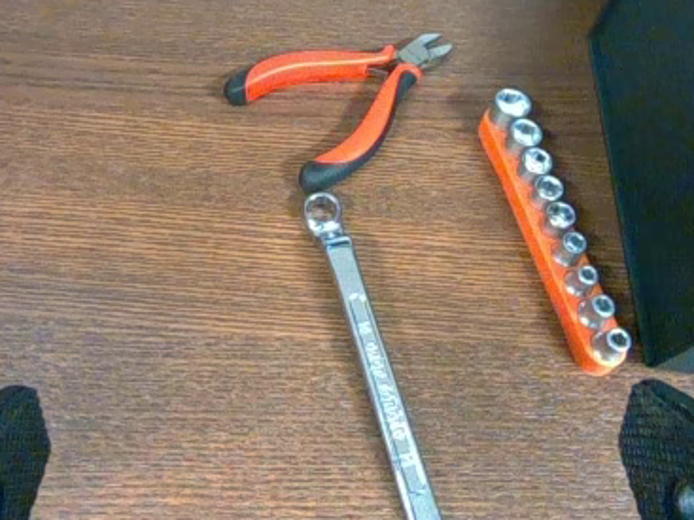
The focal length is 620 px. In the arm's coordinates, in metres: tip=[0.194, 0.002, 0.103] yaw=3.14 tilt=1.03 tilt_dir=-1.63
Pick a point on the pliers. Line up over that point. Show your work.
Pliers: pixel (292, 69)
Where the gripper would land: (300, 507)
Error right in the image ≈ -0.010 m
Error up in the image ≈ 0.177 m
Image right, in the arm's axes = (cos(yaw), sin(yaw)) = (cos(3.14), sin(3.14)) = (-1.000, 0.002)
Image up, in the arm's axes = (-sin(yaw), cos(yaw)) = (-0.002, -1.000)
Move = error right × image right + error up × image up = -0.010 × (-1.000, 0.002) + 0.177 × (-0.002, -1.000) = (0.010, -0.177) m
Target = tip + move = (0.194, 0.002) + (0.010, -0.177) = (0.204, -0.175) m
Distance to move = √(0.010² + (-0.177)²) = 0.177 m
Lined up already (within 0.02 m)? 0.177 ≥ 0.02, so no
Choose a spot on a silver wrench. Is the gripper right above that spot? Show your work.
Silver wrench: pixel (322, 207)
Where the gripper would land: (300, 507)
Error right in the image ≈ 0.005 m
Error up in the image ≈ 0.109 m
Image right, in the arm's axes = (cos(yaw), sin(yaw)) = (cos(3.14), sin(3.14)) = (-1.000, 0.002)
Image up, in the arm's axes = (-sin(yaw), cos(yaw)) = (-0.002, -1.000)
Move = error right × image right + error up × image up = 0.005 × (-1.000, 0.002) + 0.109 × (-0.002, -1.000) = (-0.005, -0.109) m
Target = tip + move = (0.194, 0.002) + (-0.005, -0.109) = (0.189, -0.107) m
Distance to move = √((-0.005)² + (-0.109)²) = 0.109 m
Lined up (within 0.02 m)? 0.109 ≥ 0.02, so no
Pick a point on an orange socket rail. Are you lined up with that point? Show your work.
Orange socket rail: pixel (539, 242)
Where the gripper would land: (300, 507)
Error right in the image ≈ 0.091 m
Error up in the image ≈ 0.094 m
Image right, in the arm's axes = (cos(yaw), sin(yaw)) = (cos(3.14), sin(3.14)) = (-1.000, 0.002)
Image up, in the arm's axes = (-sin(yaw), cos(yaw)) = (-0.002, -1.000)
Move = error right × image right + error up × image up = 0.091 × (-1.000, 0.002) + 0.094 × (-0.002, -1.000) = (-0.091, -0.094) m
Target = tip + move = (0.194, 0.002) + (-0.091, -0.094) = (0.103, -0.092) m
Distance to move = √((-0.091)² + (-0.094)²) = 0.131 m
Lined up (within 0.02 m)? 0.131 ≥ 0.02, so no
